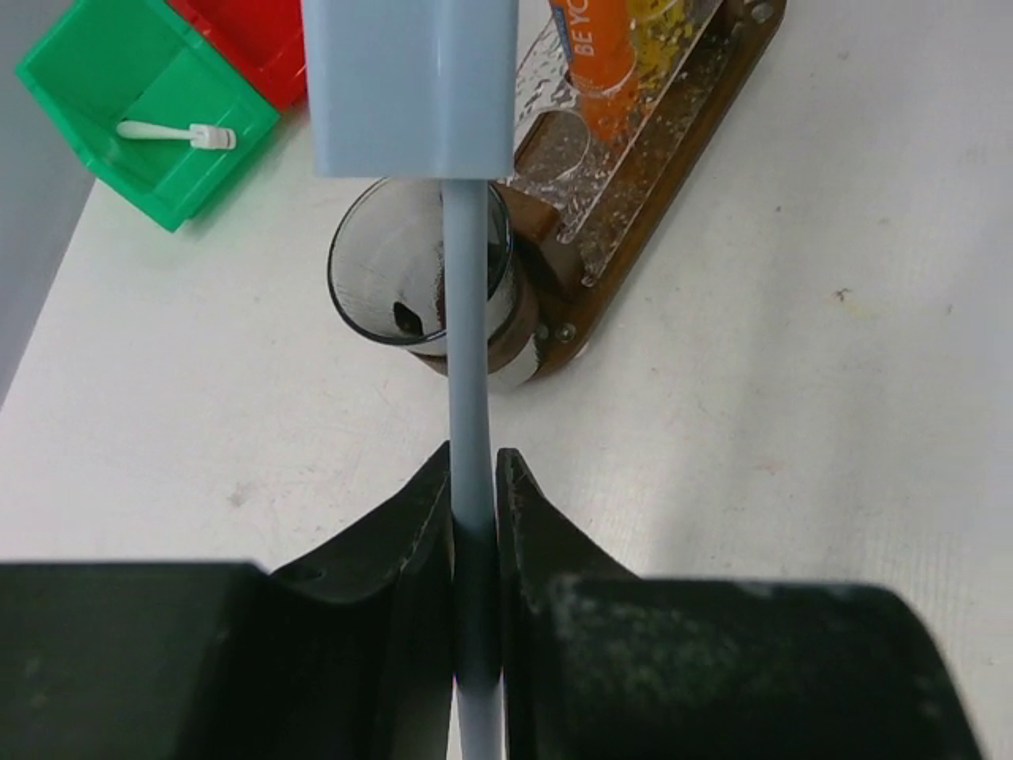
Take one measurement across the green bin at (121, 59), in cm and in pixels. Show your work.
Physical size ≈ 11.7 cm
Edge pixels: (83, 163), (204, 42)
Size in the image = √((204 − 83)² + (163 − 42)²) = 171 px
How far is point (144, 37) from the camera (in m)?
0.504
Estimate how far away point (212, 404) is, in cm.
44.1
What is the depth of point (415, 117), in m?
0.087
